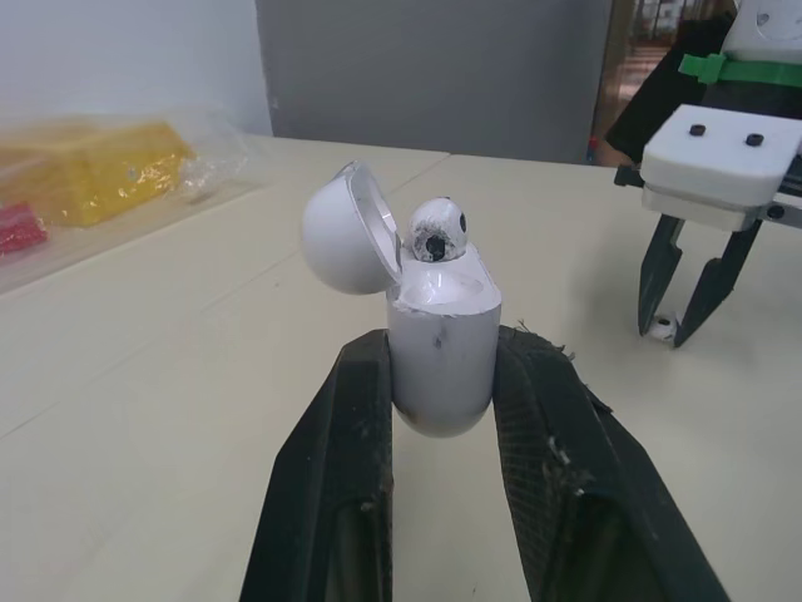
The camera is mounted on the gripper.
Is the lid seen at (352, 228) less than 3 cm wide from edge to edge? Answer yes or no.

Yes.

If the robot picked up the case seen at (439, 339), which way would it have to carry it in the image to reach the lid seen at (352, 228), down or up?

Up.

In camera terms, the target is the seated earbud seen at (436, 231): what left/right, up/down and forward/back move should the case seen at (439, 339) make to get there?

Left 0.0 cm, up 1.8 cm and forward 0.5 cm.

